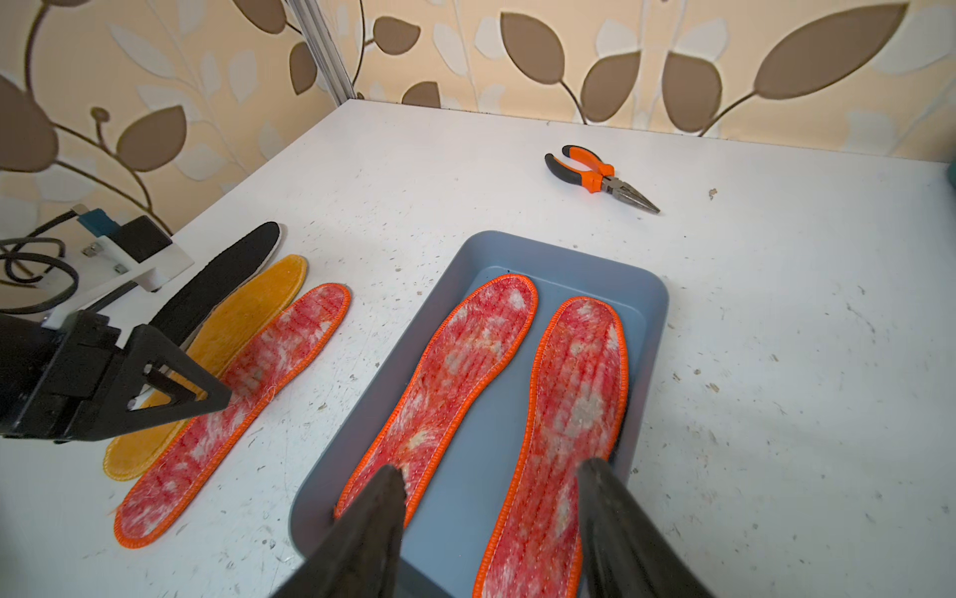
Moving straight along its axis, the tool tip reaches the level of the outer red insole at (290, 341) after 0.217 metres.
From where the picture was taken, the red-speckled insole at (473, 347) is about 0.295 metres away.
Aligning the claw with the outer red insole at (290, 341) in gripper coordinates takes 0.198 metres left and 0.103 metres down.
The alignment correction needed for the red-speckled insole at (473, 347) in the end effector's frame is 0.012 metres left and 0.083 metres down.
